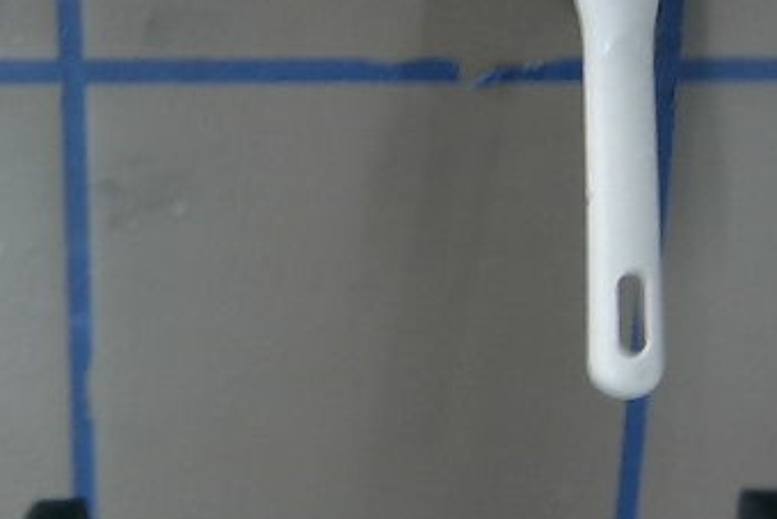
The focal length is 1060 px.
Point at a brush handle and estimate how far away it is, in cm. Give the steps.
Location: (627, 298)
Edge pixels: (620, 33), (626, 397)
Span in the image = sqrt((626 - 620)^2 + (397 - 33)^2) = 364 px
Physical span ≈ 12.4 cm
Depth = focal length * physical span / span in the image = 1060 * 12.4 / 364 = 36.1 cm
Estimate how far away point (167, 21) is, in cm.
41.3
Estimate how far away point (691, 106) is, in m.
0.431
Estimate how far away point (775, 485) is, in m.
0.471
